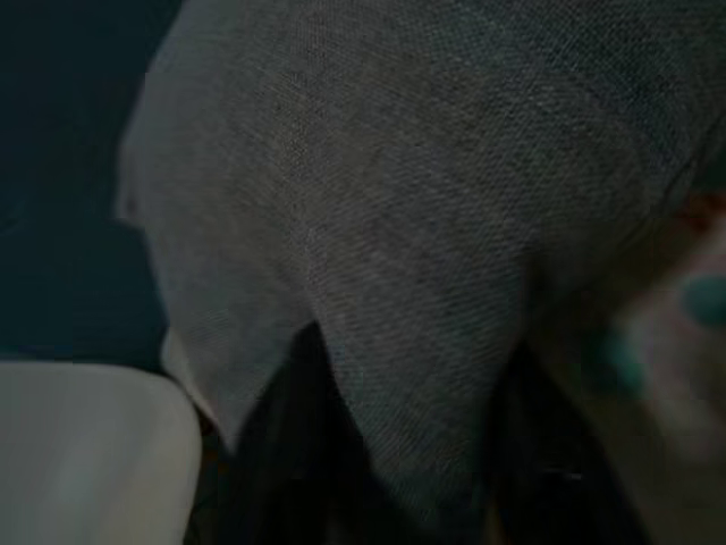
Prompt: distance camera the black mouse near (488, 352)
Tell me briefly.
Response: I can't see the black mouse here.

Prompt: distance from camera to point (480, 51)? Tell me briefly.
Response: The scene depth at point (480, 51) is 2.9 in.

